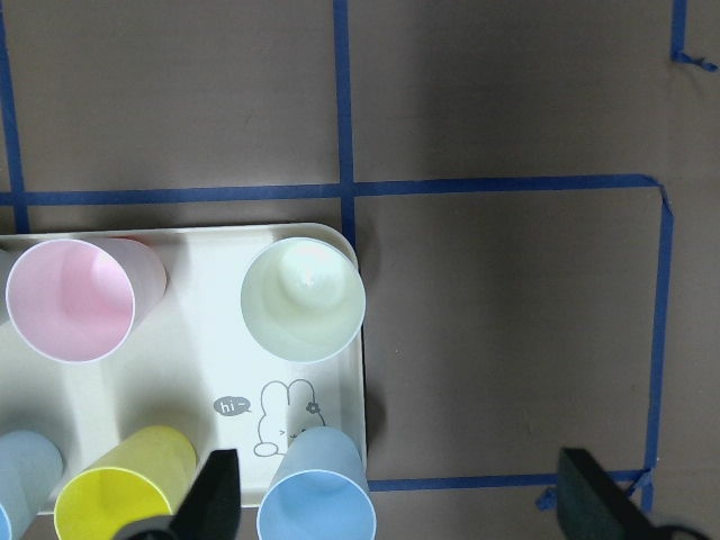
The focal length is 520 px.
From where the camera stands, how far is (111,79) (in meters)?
0.367

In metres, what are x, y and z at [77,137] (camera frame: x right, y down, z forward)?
(-0.205, -0.096, 0.373)

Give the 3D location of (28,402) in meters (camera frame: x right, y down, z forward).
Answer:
(-0.259, 0.101, 0.404)

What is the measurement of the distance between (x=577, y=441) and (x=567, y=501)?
315mm

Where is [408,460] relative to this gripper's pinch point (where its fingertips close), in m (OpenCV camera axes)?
(0.025, 0.096, 0.263)

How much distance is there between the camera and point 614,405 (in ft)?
1.369

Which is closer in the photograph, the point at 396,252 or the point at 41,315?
the point at 41,315

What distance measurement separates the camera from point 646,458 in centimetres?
42.5

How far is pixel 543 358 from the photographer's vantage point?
0.409 meters

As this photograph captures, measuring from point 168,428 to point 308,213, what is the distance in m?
0.200

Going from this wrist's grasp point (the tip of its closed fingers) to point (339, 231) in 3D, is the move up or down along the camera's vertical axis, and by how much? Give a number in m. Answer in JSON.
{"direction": "up", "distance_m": 0.088}

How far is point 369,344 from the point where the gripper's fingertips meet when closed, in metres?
0.246

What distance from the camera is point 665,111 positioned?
378 millimetres

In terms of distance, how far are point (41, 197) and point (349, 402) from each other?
27.6 centimetres

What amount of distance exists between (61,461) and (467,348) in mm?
332

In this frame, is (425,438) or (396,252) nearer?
(396,252)

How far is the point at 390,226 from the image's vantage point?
0.390 m

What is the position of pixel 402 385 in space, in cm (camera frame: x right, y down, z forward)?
(3.1, 8.9, 41.2)

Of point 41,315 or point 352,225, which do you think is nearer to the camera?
point 41,315

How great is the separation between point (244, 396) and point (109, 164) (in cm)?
20.0

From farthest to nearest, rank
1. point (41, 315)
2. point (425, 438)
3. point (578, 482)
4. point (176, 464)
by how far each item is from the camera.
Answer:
1. point (425, 438)
2. point (176, 464)
3. point (41, 315)
4. point (578, 482)

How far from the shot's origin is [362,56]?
368 millimetres

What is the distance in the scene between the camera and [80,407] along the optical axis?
40.6 cm

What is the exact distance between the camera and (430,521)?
43.3 cm

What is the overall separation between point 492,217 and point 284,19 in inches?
8.04

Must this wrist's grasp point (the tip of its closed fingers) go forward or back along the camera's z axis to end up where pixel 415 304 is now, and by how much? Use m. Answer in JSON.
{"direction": "forward", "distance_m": 0.240}

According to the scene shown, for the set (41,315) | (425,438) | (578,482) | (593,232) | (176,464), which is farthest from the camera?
(425,438)
